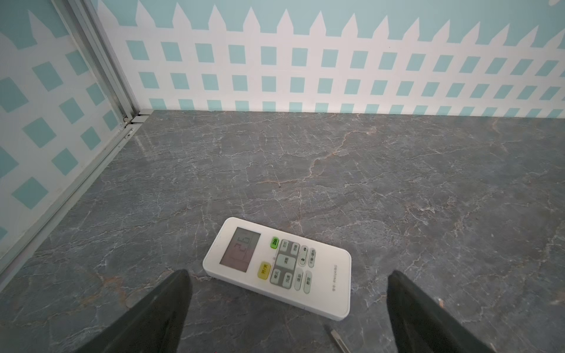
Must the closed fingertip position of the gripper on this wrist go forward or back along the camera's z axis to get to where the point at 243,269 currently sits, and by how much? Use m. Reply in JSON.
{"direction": "forward", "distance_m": 0.084}

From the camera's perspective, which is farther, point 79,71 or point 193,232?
point 79,71

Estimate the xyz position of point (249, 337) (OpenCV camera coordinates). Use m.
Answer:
(-0.029, 0.124, 0.157)

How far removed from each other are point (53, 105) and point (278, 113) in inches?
13.74

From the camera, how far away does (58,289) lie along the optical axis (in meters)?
0.173

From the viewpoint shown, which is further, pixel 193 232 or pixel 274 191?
pixel 274 191

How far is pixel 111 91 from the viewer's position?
379 mm

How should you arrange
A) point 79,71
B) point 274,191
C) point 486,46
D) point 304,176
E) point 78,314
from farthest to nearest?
1. point 486,46
2. point 79,71
3. point 304,176
4. point 274,191
5. point 78,314

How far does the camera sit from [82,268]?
0.609 ft

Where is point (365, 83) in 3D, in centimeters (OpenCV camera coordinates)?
(17.0, -17.6, 42.6)

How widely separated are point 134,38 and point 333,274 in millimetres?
474

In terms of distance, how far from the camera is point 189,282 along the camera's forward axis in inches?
3.80

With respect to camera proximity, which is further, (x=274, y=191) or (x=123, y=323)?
(x=274, y=191)

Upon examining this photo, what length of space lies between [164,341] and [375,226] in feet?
0.712

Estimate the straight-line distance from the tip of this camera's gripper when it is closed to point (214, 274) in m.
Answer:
0.108

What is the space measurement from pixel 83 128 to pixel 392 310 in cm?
48.0

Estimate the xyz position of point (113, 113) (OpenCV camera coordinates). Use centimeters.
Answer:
(-34.7, -10.6, 39.6)

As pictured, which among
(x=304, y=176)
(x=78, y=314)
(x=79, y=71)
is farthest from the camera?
(x=79, y=71)

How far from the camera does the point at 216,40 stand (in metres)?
0.361

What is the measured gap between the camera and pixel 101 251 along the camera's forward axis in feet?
0.646

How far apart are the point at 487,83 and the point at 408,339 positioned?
0.593 m

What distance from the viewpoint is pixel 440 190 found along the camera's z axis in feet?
0.908

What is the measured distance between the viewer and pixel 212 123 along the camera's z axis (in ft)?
1.207

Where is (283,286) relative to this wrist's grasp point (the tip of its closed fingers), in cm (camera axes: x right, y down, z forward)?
(-0.1, 4.1, 7.4)

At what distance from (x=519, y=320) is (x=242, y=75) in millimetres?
481

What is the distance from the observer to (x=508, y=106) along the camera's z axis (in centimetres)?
47.9

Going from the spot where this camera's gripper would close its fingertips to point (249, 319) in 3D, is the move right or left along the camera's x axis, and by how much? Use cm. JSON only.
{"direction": "left", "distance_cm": 3.0}
